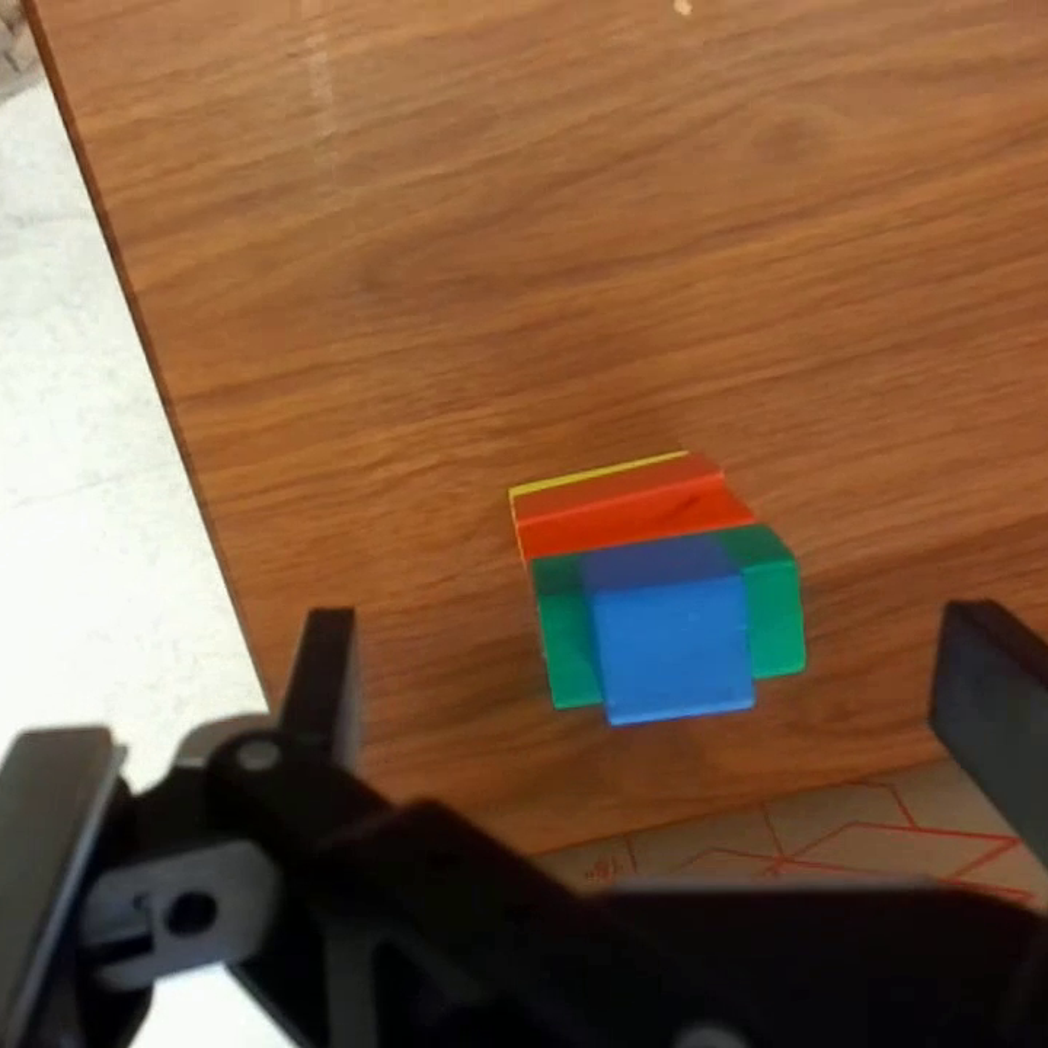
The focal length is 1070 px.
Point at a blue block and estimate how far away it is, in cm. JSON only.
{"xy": [663, 587], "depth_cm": 23.8}
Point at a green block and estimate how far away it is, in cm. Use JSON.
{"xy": [753, 543], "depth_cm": 26.0}
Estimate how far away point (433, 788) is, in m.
0.390
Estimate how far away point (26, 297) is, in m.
1.085
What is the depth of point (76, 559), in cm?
116.0
